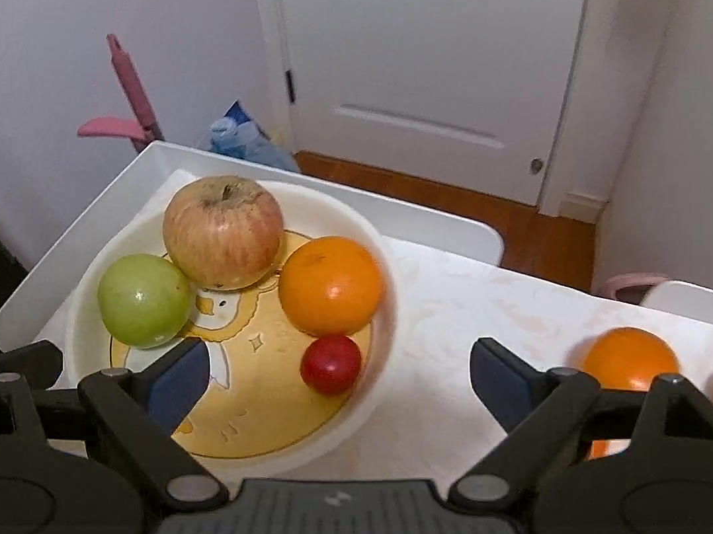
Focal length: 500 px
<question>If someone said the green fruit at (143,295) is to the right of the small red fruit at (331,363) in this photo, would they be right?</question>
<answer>No.</answer>
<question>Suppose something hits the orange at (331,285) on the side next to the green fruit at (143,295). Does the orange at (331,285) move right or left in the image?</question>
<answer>Right.</answer>
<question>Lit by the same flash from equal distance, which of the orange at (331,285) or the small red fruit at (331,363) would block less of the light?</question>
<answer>The small red fruit.</answer>
